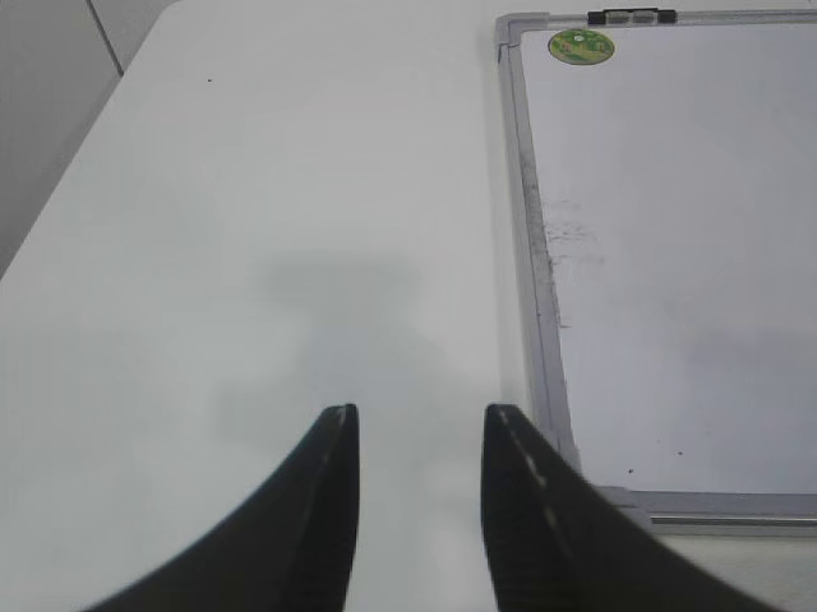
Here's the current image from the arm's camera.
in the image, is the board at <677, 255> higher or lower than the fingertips higher
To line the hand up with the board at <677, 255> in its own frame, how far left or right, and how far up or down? right: 6.4 inches, down: 2.0 inches
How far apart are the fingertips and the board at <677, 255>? around 12.7 inches
